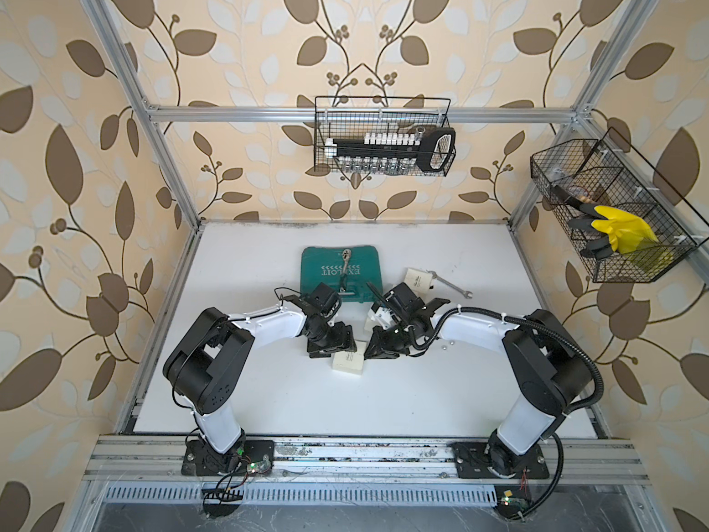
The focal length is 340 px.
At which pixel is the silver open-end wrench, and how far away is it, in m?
(468, 294), 1.029 m
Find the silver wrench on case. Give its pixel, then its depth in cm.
(346, 254), 104.7 cm
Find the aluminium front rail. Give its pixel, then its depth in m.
(111, 461), 0.759 m
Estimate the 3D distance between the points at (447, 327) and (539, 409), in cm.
18.7
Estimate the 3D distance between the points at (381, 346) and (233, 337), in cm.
40.4
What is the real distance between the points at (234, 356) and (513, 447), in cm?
54.1
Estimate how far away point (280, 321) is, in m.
0.595
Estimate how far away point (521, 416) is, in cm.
56.9
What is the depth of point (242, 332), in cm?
50.5
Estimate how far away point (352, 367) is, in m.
0.863
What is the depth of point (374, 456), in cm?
75.9
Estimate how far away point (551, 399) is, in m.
0.467
